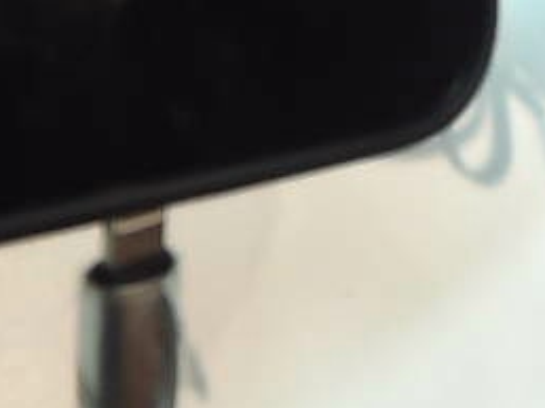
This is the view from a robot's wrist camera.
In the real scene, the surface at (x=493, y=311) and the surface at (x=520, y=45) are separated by 78 millimetres, point to point.
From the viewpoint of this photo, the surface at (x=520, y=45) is 269 millimetres away.
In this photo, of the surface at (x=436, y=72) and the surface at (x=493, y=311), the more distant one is the surface at (x=493, y=311).
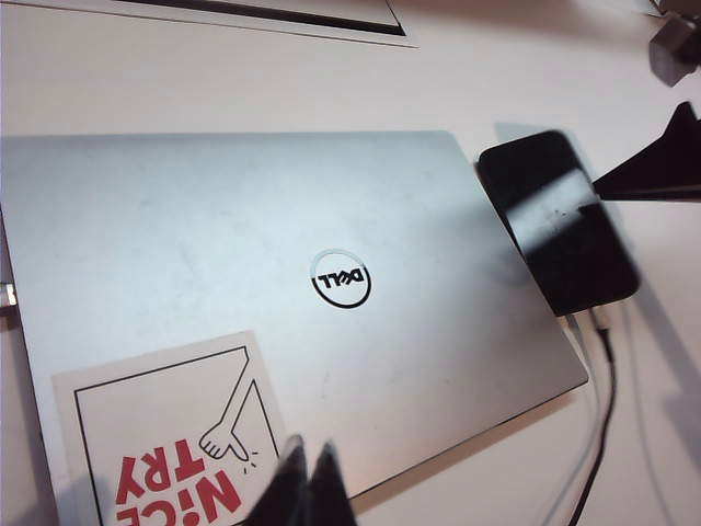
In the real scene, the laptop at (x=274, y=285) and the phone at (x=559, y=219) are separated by 277 millimetres, point to point.
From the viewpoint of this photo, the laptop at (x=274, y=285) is 282 millimetres away.
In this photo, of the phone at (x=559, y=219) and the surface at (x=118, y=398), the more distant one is the phone at (x=559, y=219).
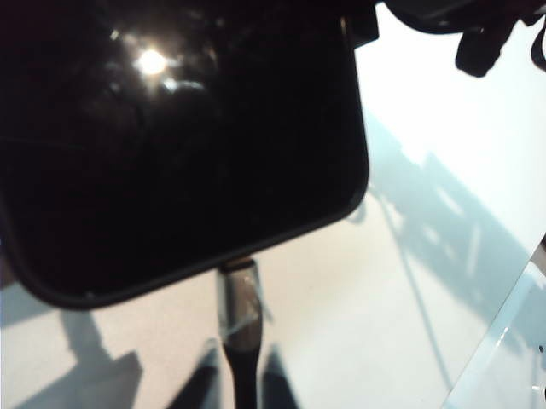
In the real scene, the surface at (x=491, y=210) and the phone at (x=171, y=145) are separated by 340 millimetres, point to point.
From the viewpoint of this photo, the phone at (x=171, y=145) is 70 millimetres away.
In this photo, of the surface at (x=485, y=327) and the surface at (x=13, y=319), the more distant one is the surface at (x=485, y=327).
